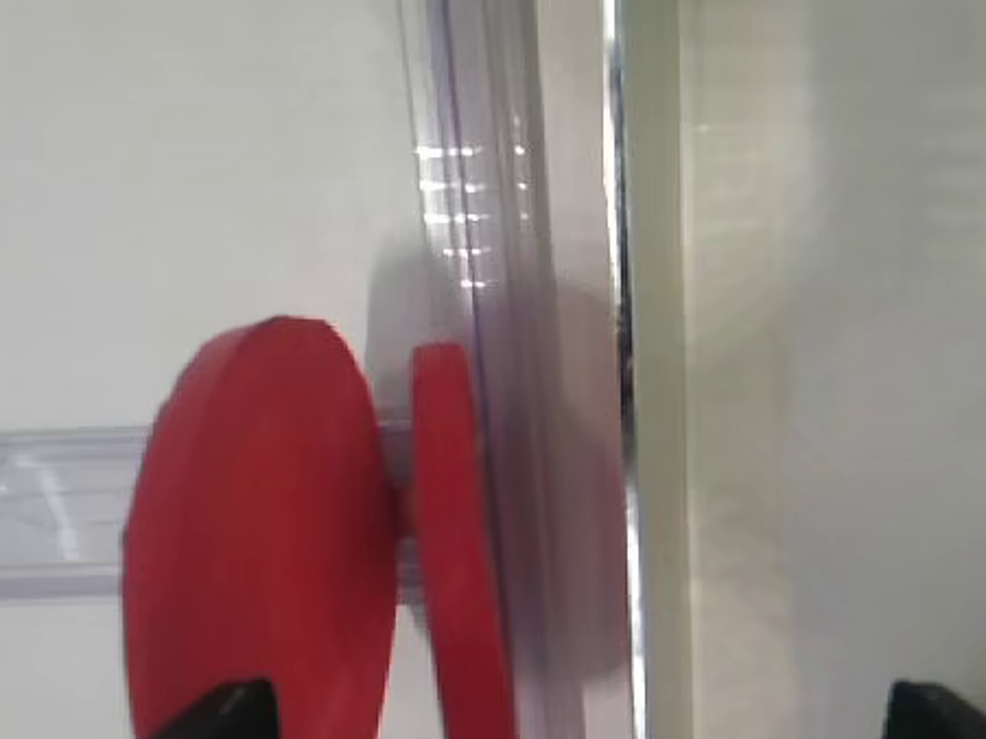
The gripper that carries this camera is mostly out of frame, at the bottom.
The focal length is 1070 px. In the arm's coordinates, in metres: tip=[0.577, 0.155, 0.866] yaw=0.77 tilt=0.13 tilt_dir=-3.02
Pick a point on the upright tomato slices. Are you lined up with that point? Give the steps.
Upright tomato slices: at (263, 582)
Where the gripper would land: (618, 494)
Offset right in the image ~ -0.043 m
Offset up in the image ~ 0.009 m (measured in the arm's xy plane; from this camera angle, the point appears below the landing spot)
Image right, in the arm's axes = (cos(yaw), sin(yaw)) = (cos(0.77), sin(0.77)) = (0.718, 0.696)
Image up, in the arm's axes = (-sin(yaw), cos(yaw)) = (-0.696, 0.718)
Move = offset right * image right + offset up * image up = -0.043 * (0.718, 0.696) + 0.009 * (-0.696, 0.718) = (-0.037, -0.023) m
New position = tip + move = (0.577, 0.155) + (-0.037, -0.023) = (0.540, 0.132) m
Length of the move = sqrt((-0.037)**2 + (-0.023)**2) = 0.044 m
Lined up (within 0.02 m)? 0.044 >= 0.02, so no
